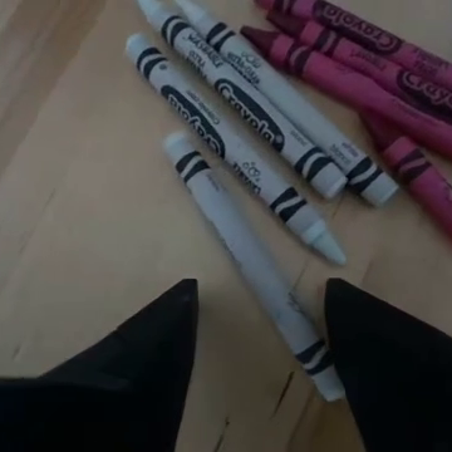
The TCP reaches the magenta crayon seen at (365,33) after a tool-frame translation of 3.1cm to the right, 6.9cm up and 3.8cm forward.
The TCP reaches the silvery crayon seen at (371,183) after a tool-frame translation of 2.9cm to the right, 2.9cm up and 1.3cm forward.
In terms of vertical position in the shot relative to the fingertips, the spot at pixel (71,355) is further down.
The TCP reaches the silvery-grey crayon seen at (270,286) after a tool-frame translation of 0.2cm to the right, 0.3cm up and 0.2cm forward.
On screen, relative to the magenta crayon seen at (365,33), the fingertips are lower.
